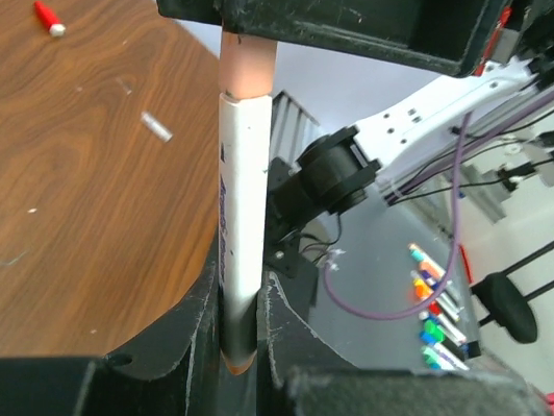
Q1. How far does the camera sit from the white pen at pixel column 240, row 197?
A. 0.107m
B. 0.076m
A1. A.

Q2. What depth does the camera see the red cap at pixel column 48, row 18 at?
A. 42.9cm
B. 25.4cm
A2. A.

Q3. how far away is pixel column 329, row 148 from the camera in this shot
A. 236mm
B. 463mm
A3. B.

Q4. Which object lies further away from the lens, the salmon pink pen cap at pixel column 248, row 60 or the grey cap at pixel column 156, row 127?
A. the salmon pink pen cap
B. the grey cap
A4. B.

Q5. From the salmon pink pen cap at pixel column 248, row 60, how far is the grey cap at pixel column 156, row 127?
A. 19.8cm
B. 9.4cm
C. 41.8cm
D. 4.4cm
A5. C.

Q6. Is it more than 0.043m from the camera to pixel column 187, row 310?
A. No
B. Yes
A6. B.

